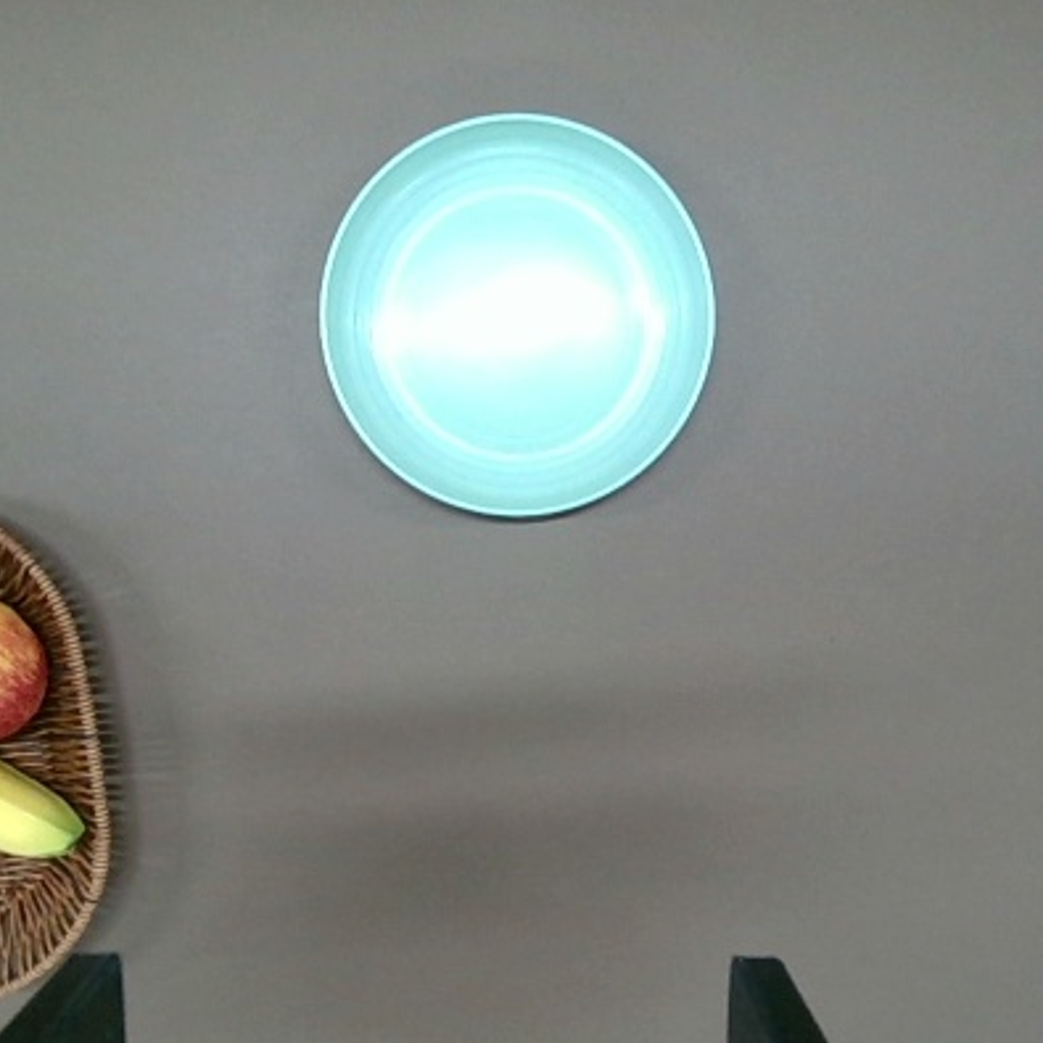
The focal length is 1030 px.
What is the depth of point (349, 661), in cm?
55.3
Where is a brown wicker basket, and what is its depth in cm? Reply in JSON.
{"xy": [6, 917], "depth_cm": 55.1}
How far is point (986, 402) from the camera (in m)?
0.535
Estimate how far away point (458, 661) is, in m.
0.553
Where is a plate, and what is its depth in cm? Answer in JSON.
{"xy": [518, 289], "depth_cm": 52.5}
